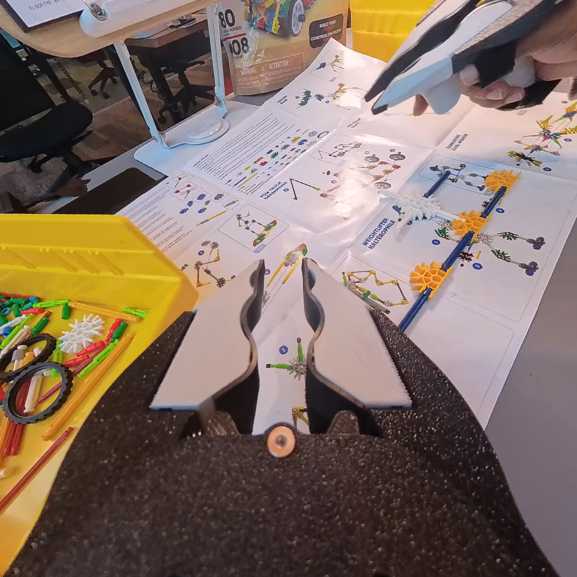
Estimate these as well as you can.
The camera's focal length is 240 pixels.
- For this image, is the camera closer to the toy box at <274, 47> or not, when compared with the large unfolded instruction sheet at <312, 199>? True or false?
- false
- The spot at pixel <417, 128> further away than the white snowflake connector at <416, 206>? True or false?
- true
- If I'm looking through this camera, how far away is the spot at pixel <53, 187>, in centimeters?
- 159.9 cm
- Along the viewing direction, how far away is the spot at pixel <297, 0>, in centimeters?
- 39.6 cm
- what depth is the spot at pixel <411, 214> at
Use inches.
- 9.4 in
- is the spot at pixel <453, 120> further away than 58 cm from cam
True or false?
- false
